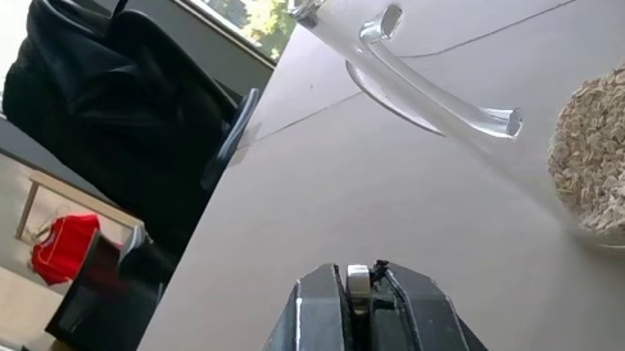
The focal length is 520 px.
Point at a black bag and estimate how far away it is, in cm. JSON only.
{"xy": [117, 113], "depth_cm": 95.9}
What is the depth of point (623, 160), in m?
0.156
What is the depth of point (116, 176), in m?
1.040
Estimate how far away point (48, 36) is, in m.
0.923
